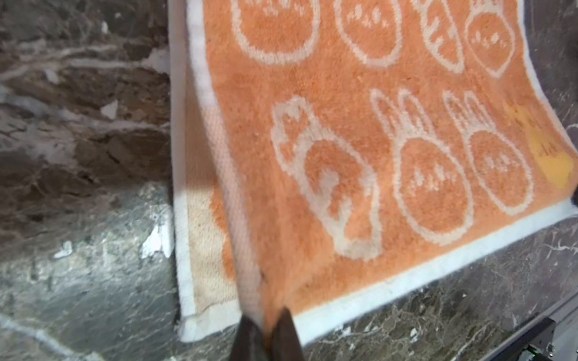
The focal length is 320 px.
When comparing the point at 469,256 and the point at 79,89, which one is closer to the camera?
the point at 79,89

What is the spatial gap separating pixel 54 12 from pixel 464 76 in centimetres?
21.4

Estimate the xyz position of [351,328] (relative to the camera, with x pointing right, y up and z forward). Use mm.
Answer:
(41, -94, 241)

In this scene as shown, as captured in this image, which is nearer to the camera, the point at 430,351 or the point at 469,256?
the point at 469,256

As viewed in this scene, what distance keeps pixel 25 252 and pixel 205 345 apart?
9.5cm

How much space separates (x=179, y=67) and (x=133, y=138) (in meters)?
0.032

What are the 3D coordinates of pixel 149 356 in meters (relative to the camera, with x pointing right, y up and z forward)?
(-0.065, -0.075, 0.154)

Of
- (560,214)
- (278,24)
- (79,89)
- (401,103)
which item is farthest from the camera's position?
(560,214)

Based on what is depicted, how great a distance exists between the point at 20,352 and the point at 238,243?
99mm

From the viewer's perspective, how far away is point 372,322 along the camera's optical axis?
0.838ft

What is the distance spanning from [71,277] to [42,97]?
65mm

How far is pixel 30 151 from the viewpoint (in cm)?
10.4

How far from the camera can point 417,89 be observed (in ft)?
0.586

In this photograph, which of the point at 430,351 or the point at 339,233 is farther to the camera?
the point at 430,351

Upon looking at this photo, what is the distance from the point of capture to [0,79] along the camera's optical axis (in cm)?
9.3

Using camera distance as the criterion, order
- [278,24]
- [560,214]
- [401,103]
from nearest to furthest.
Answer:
1. [278,24]
2. [401,103]
3. [560,214]

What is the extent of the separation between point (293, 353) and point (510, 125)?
20.4 cm

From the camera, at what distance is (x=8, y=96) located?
9.6 centimetres

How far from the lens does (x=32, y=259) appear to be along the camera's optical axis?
0.114m

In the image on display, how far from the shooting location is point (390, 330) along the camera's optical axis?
27.3 centimetres

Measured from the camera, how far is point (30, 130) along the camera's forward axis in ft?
0.335

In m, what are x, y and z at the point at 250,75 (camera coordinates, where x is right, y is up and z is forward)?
(-0.016, 0.039, 0.123)

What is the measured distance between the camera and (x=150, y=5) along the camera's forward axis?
0.365 ft
